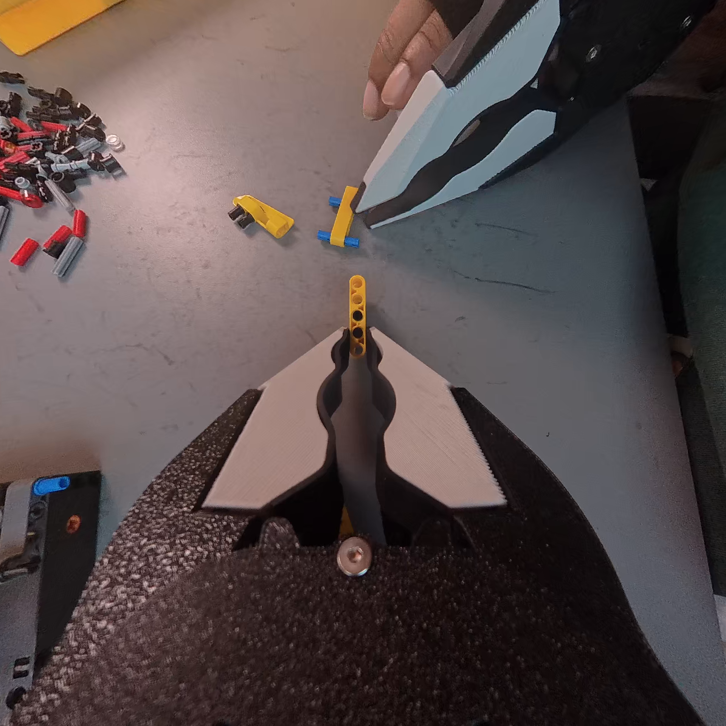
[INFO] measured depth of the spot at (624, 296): 17.4 centimeters
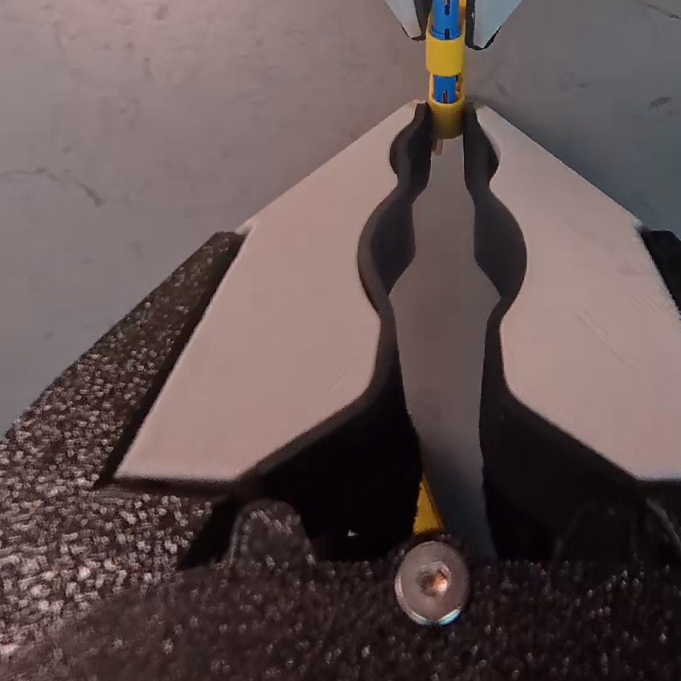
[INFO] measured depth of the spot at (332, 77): 17.1 centimeters
